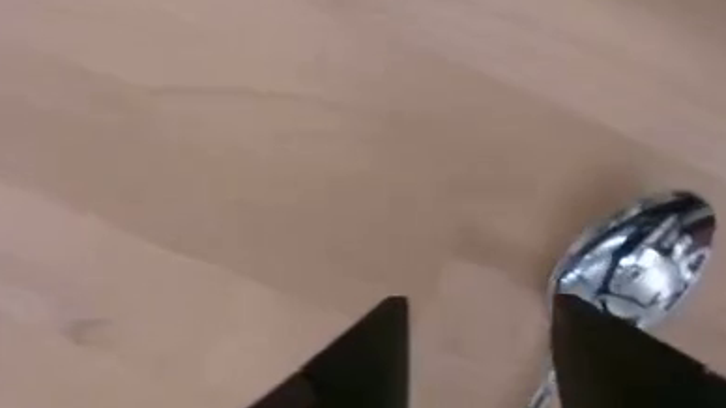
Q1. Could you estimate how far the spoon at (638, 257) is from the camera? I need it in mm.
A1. 185 millimeters

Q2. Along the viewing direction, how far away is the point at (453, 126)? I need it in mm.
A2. 201 millimeters

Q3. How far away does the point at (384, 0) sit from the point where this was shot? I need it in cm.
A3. 19.7 centimeters

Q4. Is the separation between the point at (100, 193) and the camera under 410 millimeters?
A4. Yes

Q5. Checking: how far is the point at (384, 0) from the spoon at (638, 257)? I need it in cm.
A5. 11.7 centimeters

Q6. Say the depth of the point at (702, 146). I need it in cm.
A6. 19.2 centimeters

